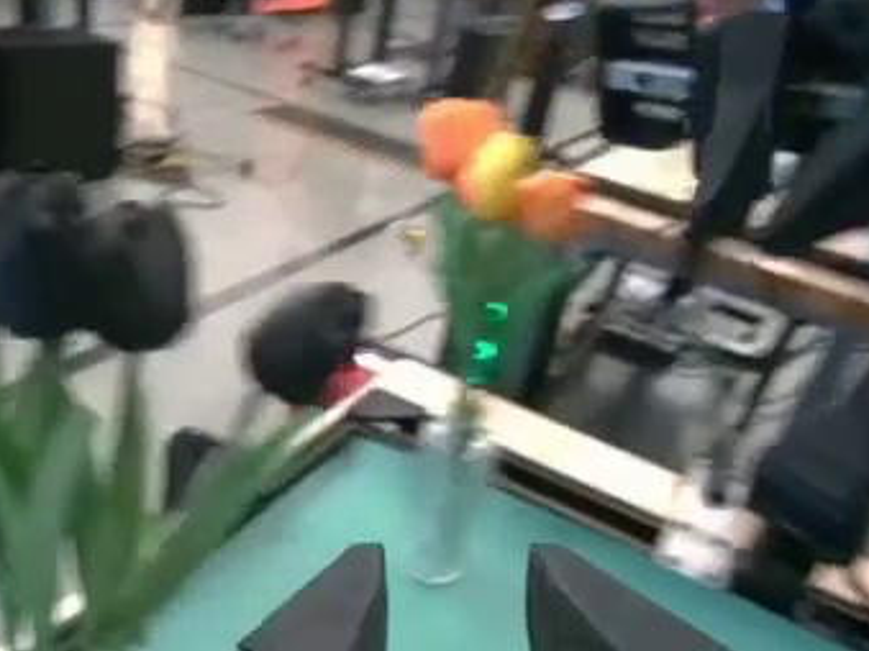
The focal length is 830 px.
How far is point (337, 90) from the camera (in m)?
5.753
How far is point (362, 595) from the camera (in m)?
0.087
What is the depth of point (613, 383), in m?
2.616
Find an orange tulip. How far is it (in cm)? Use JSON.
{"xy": [462, 124], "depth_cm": 46.8}
